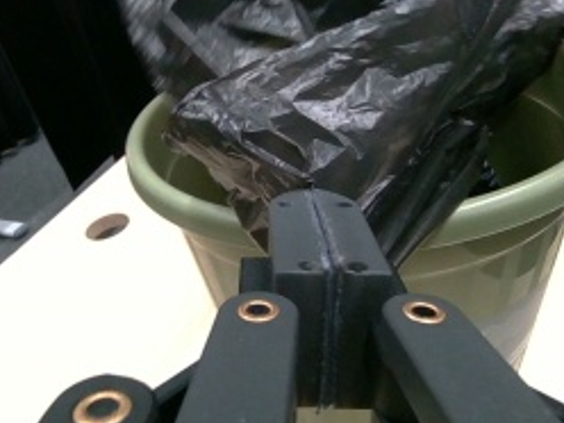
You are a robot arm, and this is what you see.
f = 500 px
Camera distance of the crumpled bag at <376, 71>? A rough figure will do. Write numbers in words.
Fifteen centimetres

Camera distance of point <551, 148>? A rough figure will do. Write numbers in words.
Twenty-five centimetres

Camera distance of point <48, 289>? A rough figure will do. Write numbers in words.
Forty-seven centimetres

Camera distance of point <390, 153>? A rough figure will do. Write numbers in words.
Fourteen centimetres

